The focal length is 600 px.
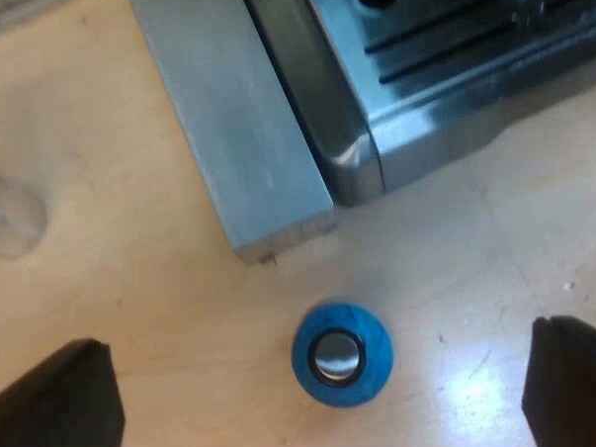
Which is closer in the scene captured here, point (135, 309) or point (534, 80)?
point (534, 80)

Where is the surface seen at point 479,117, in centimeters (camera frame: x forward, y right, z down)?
(27.1, 8.1, -4.8)

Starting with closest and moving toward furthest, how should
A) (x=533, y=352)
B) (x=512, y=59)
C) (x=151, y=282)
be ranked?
(x=533, y=352)
(x=512, y=59)
(x=151, y=282)

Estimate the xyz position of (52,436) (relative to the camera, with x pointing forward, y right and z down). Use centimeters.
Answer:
(9.5, -3.9, 3.4)

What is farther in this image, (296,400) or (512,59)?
(296,400)

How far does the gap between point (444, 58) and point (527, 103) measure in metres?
0.044

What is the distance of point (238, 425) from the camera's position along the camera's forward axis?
0.993 feet

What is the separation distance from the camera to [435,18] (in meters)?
0.273

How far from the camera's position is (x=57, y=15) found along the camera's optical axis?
1.164 ft

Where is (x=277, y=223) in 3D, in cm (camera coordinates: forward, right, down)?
(27.0, -0.9, 0.0)

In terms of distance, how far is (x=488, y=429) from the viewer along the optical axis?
29.2cm

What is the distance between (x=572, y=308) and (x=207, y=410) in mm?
191

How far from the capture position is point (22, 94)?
0.348 m

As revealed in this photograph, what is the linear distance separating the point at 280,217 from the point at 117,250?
0.108 m

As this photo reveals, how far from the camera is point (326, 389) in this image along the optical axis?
11.50 inches

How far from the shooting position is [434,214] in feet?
1.035

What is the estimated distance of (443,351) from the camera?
30.2 centimetres

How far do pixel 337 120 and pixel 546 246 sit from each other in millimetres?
129

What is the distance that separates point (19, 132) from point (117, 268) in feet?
0.324

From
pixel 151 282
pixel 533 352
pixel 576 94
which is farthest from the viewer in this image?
pixel 151 282

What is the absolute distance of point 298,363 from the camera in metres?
0.299

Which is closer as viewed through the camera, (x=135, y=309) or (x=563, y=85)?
(x=563, y=85)

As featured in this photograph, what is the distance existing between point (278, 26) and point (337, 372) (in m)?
0.167
